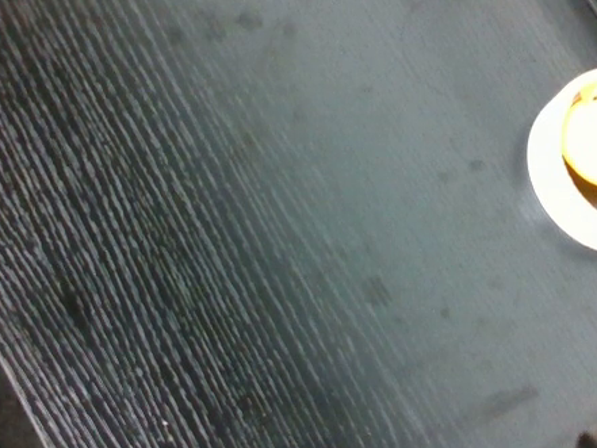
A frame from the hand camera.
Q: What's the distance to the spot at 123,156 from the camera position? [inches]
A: 14.0
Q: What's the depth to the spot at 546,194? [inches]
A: 15.5
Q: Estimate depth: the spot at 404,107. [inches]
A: 15.6
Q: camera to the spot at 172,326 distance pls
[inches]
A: 13.3
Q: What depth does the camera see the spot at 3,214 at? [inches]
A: 13.2
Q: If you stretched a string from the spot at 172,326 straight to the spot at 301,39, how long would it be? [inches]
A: 5.9
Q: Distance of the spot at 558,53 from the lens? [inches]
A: 16.9
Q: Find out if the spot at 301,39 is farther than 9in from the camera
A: Yes
